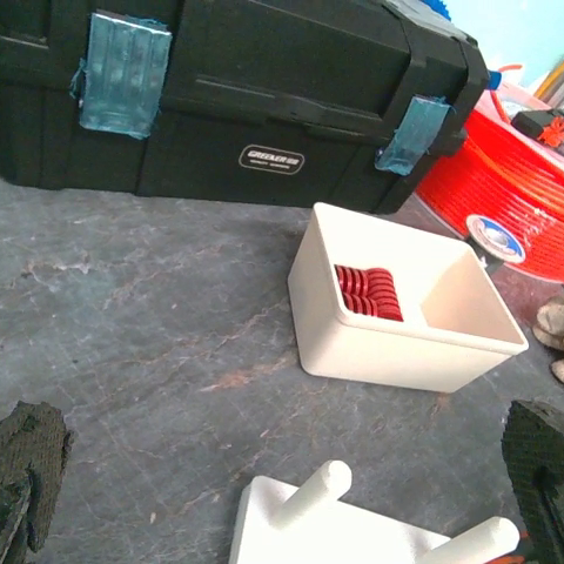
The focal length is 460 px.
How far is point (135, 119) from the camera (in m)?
0.317
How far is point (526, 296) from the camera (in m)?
0.522
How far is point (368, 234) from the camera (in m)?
0.375
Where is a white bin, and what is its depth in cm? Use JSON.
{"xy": [434, 331], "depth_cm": 28.7}
